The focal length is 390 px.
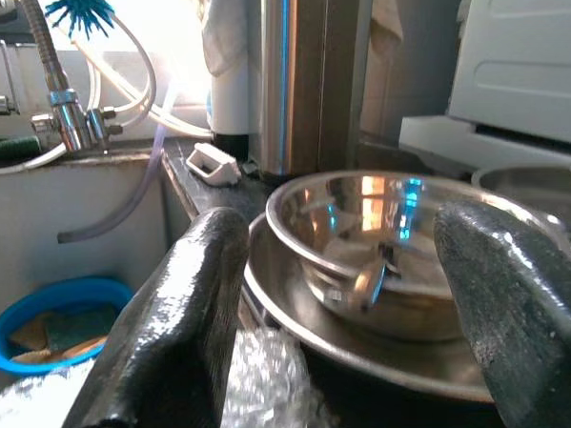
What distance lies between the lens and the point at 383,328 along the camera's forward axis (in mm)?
172

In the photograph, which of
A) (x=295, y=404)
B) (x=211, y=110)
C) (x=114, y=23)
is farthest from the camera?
(x=211, y=110)

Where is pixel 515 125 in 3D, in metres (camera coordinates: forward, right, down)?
(0.448, 0.276, -0.107)

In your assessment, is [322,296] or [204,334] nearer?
[204,334]

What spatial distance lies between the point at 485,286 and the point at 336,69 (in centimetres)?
31.4

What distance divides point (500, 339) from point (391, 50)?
47.6 centimetres

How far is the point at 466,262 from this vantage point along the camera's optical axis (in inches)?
3.27

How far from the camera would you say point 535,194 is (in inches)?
13.38

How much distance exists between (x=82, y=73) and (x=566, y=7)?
557mm

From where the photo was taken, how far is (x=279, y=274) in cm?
19.7

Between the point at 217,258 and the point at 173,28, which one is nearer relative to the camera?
the point at 217,258

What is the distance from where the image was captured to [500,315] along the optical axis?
70 mm

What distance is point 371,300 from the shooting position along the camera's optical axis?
0.505ft

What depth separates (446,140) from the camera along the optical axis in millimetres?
522

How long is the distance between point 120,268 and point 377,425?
18.67 inches

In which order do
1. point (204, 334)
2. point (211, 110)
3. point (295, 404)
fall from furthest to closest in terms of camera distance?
point (211, 110)
point (295, 404)
point (204, 334)

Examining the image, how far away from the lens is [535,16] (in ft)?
1.36

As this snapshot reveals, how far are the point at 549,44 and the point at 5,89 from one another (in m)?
0.62

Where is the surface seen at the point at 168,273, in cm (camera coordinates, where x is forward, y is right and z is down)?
(6.6, -2.1, 1.0)

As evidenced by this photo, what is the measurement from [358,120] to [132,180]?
304 millimetres

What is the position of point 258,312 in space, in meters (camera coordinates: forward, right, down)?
(0.201, -0.014, 0.052)

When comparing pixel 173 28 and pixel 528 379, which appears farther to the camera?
pixel 173 28

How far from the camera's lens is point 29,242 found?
469 mm
